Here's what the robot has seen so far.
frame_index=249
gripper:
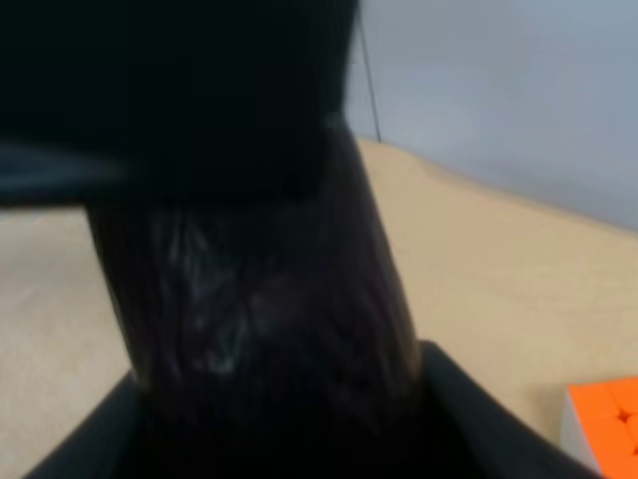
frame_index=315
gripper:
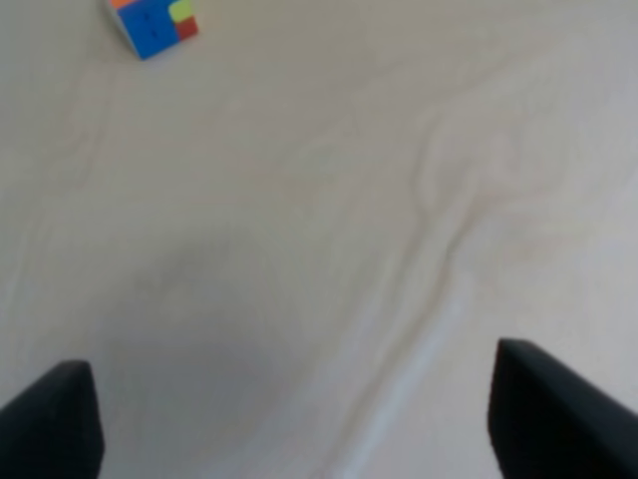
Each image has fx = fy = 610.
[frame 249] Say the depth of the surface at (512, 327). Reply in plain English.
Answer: From the lens, the surface at (512, 327) is about 41.0 centimetres away.
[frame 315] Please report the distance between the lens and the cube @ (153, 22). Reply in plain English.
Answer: The estimated depth of the cube @ (153, 22) from the camera is 47.6 centimetres.
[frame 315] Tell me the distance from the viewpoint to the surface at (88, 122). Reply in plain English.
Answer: Seen from the camera, the surface at (88, 122) lies at a depth of 47.1 centimetres.
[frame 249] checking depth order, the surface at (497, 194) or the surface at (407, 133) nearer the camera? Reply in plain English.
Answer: Comparing the surface at (497, 194) with the surface at (407, 133), the nearer to the camera is the surface at (497, 194).
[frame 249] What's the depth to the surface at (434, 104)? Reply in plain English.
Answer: From the lens, the surface at (434, 104) is about 57.2 centimetres away.
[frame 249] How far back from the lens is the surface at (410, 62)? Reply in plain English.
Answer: Measured from the camera, the surface at (410, 62) is 56.1 centimetres away.
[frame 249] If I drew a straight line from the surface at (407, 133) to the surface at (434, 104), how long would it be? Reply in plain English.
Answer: distance from the surface at (407, 133) to the surface at (434, 104) is roughly 4.0 centimetres
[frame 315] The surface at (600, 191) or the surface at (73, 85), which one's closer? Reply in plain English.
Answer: Of the surface at (600, 191) and the surface at (73, 85), the one nearer the lens is the surface at (600, 191).
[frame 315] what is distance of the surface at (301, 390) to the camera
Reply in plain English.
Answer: The surface at (301, 390) sits 36.5 centimetres from the camera.
